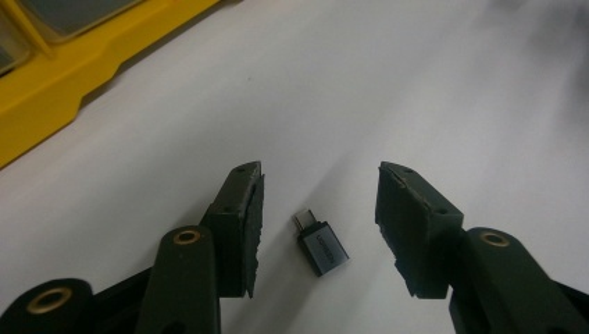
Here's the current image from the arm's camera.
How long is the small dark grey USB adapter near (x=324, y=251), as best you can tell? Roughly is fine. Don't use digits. three centimetres
